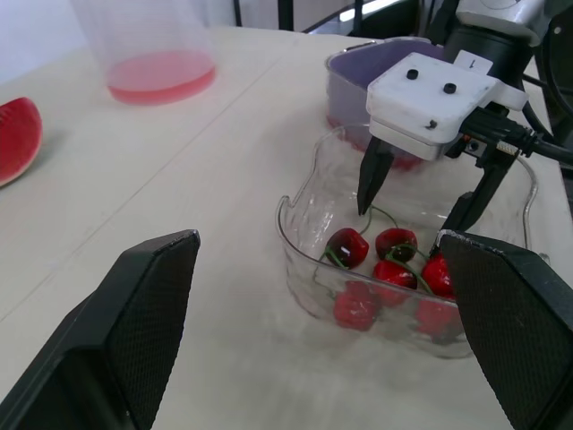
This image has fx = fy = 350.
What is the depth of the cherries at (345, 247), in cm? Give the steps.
True span ≈ 2.9 cm
Opposite edges: (331, 237), (363, 261)
Apparent span = √((363 − 331)² + (261 − 237)²) = 40 px
Depth = focal length × true span ÷ apparent span = 350 × 2.9 ÷ 40 = 25.4 cm
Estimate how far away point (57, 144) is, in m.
0.42
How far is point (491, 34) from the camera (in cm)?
19.0
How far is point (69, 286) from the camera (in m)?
0.27
